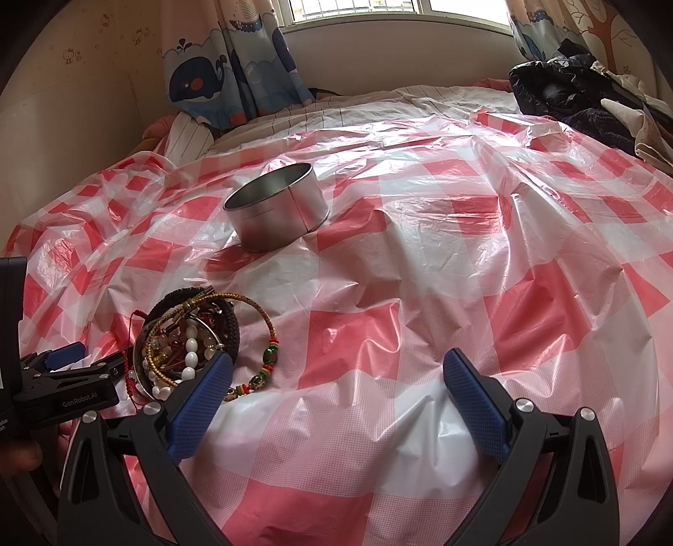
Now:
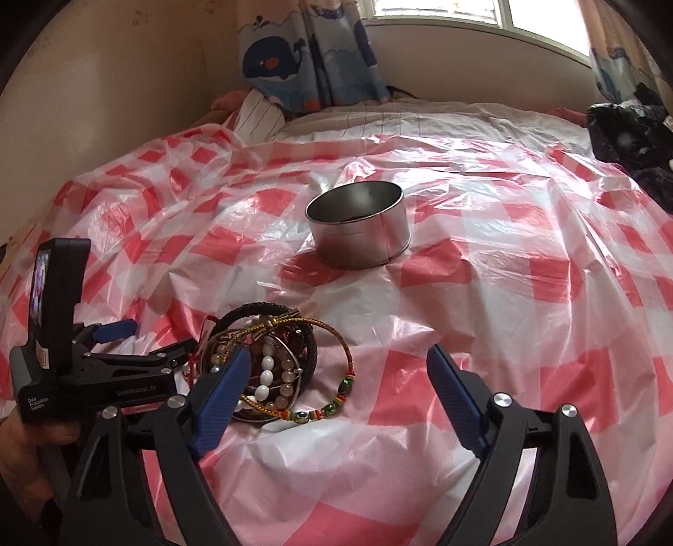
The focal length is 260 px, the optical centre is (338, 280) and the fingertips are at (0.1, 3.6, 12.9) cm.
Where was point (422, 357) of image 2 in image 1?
[348, 313]
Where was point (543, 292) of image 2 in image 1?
[471, 226]
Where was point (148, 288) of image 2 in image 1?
[93, 310]
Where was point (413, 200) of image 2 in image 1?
[332, 179]
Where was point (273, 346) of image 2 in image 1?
[196, 328]
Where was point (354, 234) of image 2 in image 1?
[266, 212]
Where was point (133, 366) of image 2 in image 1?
[75, 377]
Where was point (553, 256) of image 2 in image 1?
[479, 194]
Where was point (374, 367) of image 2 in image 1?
[299, 332]
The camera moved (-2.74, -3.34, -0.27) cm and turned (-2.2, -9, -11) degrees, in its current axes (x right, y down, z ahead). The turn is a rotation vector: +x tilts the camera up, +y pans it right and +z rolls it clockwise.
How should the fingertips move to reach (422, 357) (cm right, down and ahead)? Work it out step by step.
In image 1: (348, 313)
Lens distortion: too large to triangulate
Depth by eye ≈ 15.6 cm
Right of the camera ≈ 5.4 cm
Down from the camera ≈ 4.9 cm
From the fingertips = (right, down, depth) − fingertips = (5.4, 4.9, 15.6) − (0.1, 3.6, 12.9) = (5.3, 1.3, 2.7) cm
Between the fingers? no
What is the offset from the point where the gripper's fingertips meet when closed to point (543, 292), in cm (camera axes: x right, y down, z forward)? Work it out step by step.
In image 1: (471, 226)
Lens distortion: too large to triangulate
Depth by eye ≈ 15.4 cm
Right of the camera ≈ 15.8 cm
Down from the camera ≈ 0.9 cm
From the fingertips = (right, down, depth) − fingertips = (15.8, 0.9, 15.4) − (0.1, 3.6, 12.9) = (15.7, -2.7, 2.5) cm
Between the fingers? no
